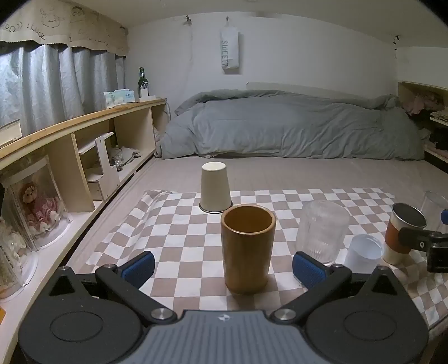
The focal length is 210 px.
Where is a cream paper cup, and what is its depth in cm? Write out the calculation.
Position in the image: (215, 187)
Edge pixels: (215, 161), (215, 213)
Size in pixels = 213 - 161 = 52 px
True size ~ 12.3 cm
Depth = focal length * true size / size in pixels = 210 * 12.3 / 52 = 49.7 cm
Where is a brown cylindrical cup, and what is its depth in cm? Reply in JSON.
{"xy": [247, 248], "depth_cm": 25.0}
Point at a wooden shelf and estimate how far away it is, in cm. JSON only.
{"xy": [85, 147], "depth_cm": 52.8}
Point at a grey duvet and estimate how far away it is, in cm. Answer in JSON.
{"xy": [294, 126], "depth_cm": 108.2}
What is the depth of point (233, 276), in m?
0.286
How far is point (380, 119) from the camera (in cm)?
116.4
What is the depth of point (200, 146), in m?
1.071
